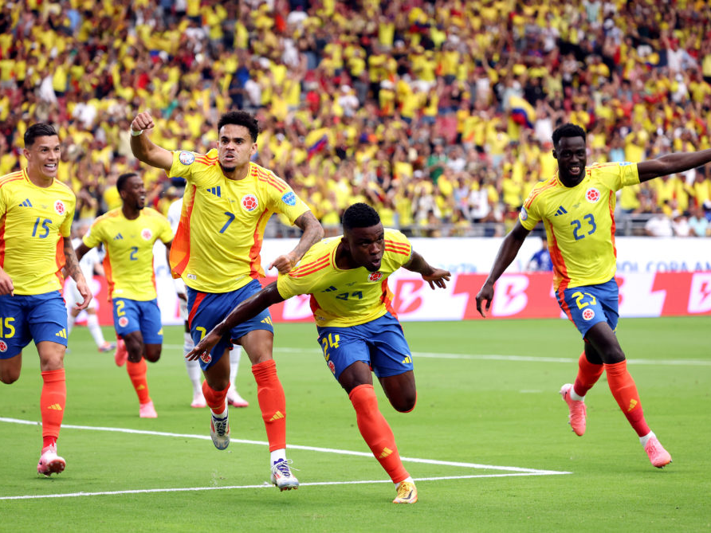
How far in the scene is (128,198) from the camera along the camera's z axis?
2552cm

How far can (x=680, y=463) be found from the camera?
17665 mm

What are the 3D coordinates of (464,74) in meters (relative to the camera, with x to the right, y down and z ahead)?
(3.26, -5.75, 68.55)

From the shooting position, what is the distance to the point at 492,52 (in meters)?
70.4

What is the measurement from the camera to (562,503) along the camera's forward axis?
14231 mm

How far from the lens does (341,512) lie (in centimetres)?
1385

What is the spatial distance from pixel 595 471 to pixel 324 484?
2.20m

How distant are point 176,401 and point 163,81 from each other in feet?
106

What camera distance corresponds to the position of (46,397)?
1737cm

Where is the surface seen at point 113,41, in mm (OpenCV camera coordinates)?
(-6301, -5875, 59674)

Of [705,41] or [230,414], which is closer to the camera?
[230,414]

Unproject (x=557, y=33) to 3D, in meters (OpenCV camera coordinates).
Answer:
(6.39, -7.36, 72.42)

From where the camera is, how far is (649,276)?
180 ft

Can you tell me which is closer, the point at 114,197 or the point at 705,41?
the point at 114,197

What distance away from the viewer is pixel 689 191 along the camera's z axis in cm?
6441

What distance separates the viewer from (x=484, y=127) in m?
65.2

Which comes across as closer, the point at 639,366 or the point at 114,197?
the point at 639,366

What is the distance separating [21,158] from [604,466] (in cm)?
3658

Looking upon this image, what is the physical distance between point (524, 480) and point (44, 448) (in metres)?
3.52

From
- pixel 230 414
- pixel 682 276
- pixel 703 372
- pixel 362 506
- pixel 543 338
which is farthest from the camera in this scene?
pixel 682 276

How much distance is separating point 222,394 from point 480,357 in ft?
66.9

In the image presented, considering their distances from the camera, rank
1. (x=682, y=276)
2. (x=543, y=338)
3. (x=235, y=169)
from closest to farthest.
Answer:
(x=235, y=169) → (x=543, y=338) → (x=682, y=276)

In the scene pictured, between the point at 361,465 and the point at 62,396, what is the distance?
2372 millimetres
